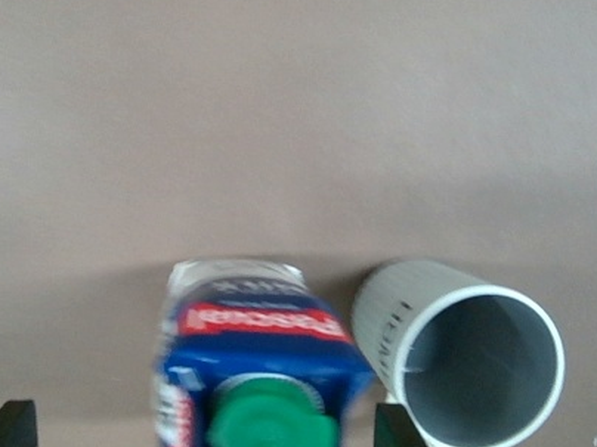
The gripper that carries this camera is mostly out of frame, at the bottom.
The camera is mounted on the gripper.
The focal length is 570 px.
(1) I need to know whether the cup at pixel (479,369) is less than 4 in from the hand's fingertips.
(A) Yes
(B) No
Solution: B
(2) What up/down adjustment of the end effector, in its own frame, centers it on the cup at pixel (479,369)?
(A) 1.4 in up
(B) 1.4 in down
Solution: B
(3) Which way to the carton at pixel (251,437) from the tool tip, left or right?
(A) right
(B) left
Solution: A
